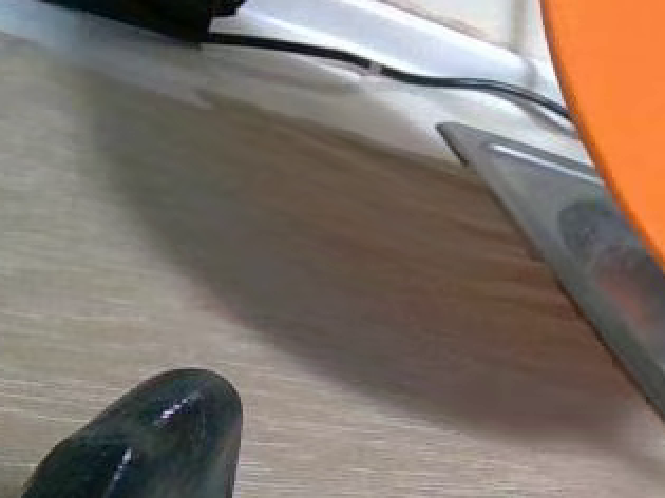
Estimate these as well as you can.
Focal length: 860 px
Give me the depth of the spot at <442, 406>.
Answer:
It's roughly 24.7cm from the lens.
Verify: the spot at <201, 300> has smaller depth from the camera than the spot at <423, 190>. Answer yes or no.
Answer:
Yes.
Which one is closer to the lens, the spot at <526, 433> or the spot at <269, 155>, in this image?
Answer:
The closer one is the spot at <526, 433>.
